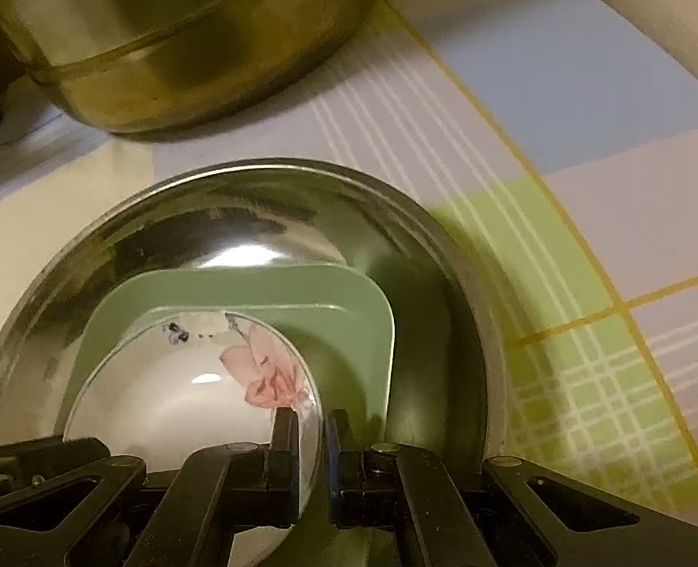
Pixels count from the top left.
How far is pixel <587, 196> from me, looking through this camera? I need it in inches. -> approx. 8.5 in
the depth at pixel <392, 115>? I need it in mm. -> approx. 270 mm
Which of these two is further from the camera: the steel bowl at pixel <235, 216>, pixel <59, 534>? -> the steel bowl at pixel <235, 216>
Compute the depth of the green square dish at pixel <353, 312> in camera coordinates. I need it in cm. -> approx. 19.7 cm
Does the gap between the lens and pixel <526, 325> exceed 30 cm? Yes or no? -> no
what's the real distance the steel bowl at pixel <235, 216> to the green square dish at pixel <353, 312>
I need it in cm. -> approx. 6.7 cm
